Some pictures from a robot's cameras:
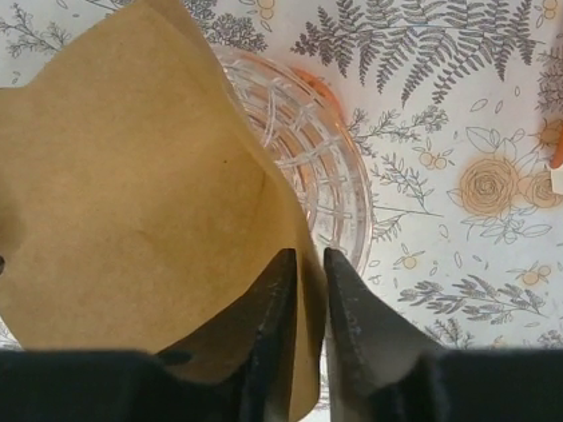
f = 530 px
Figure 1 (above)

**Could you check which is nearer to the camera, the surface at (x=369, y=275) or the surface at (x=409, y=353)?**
The closer one is the surface at (x=409, y=353).

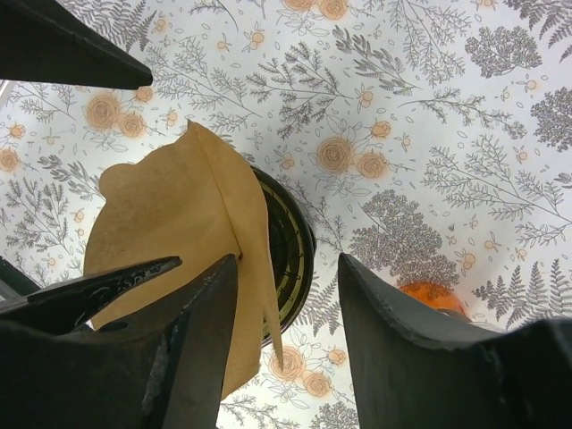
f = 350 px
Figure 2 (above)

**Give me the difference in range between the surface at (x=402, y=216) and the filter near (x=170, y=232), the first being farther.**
19.9 cm behind.

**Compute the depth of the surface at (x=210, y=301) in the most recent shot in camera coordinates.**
It's roughly 10.0 cm from the lens.

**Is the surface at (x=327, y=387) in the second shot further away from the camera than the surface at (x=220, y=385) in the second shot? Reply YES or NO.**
YES.

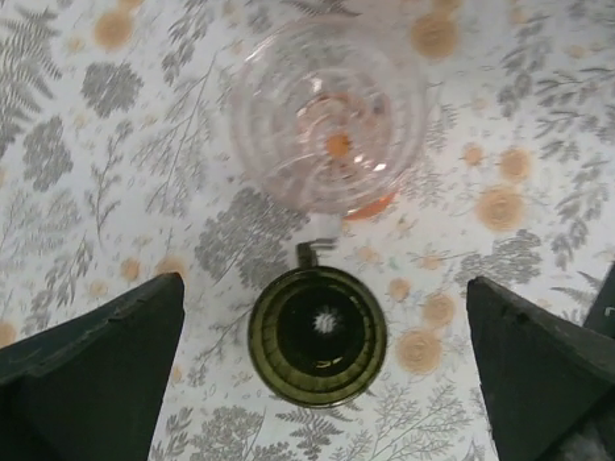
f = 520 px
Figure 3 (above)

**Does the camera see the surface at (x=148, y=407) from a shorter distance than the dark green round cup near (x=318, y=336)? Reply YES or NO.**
YES.

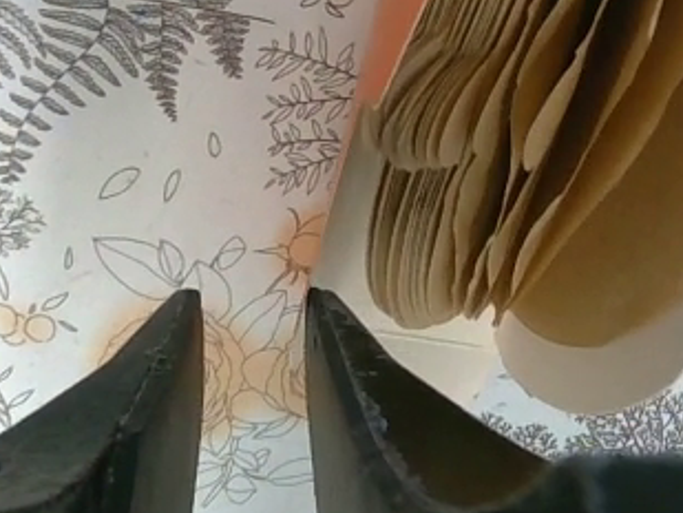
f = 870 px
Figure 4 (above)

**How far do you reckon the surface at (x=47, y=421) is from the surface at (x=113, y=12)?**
I get 13.9 cm.

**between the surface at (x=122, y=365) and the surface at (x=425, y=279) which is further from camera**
My answer is the surface at (x=425, y=279).

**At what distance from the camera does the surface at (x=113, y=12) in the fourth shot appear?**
About 20.3 cm from the camera.

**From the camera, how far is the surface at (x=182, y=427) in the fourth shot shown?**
I'd say 11.9 cm.

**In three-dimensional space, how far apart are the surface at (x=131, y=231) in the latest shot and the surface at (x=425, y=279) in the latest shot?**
Estimated: 9.0 cm.

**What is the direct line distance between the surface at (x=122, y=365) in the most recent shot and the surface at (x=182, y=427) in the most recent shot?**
They're about 1.7 cm apart.

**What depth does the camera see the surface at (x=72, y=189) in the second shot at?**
About 42.2 cm.

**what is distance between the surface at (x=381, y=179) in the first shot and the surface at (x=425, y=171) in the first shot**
About 3.1 cm apart.

